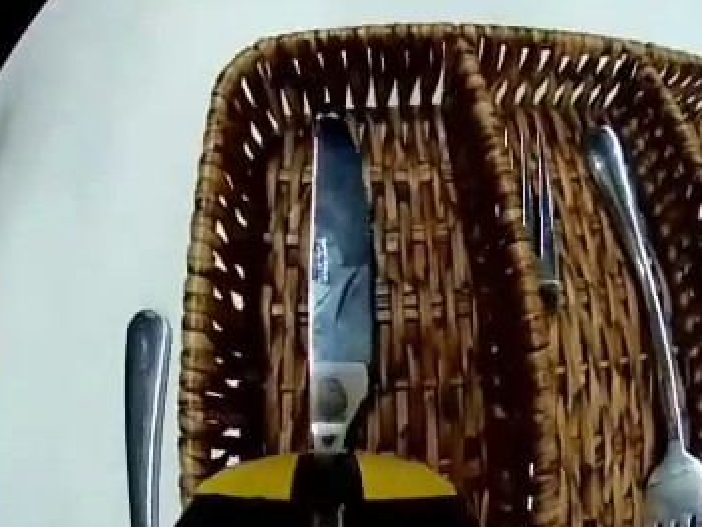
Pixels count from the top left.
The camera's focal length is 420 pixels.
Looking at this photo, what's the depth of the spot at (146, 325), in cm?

15.2 centimeters or so.

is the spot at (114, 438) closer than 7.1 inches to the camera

yes

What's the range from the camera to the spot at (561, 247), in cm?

It's roughly 14.6 centimeters from the lens.

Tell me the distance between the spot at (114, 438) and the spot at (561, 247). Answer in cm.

Around 19.0 centimeters.

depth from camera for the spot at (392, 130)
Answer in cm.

17.0 centimeters, roughly.

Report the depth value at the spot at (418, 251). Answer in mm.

Somewhere near 151 millimeters.

